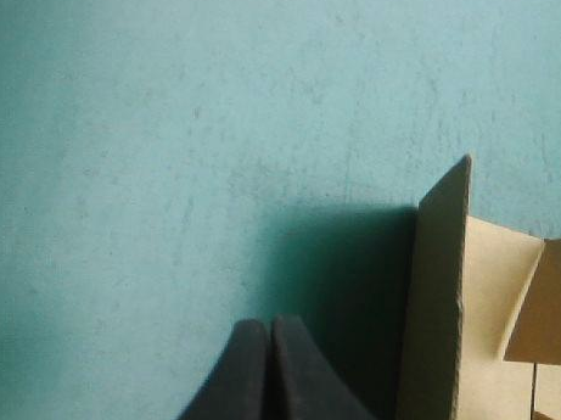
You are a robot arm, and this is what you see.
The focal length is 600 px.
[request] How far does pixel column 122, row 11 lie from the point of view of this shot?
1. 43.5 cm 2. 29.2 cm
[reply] 2
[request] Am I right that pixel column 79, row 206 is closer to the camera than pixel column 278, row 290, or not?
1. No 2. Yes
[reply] 2
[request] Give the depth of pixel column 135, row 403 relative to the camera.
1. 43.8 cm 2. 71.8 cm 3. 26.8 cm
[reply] 3
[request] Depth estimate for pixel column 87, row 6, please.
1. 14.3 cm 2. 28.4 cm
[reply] 2
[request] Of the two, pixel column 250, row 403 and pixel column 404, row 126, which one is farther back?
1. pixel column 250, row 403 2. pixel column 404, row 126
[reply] 2
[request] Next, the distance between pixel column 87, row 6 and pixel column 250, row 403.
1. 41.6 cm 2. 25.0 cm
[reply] 2
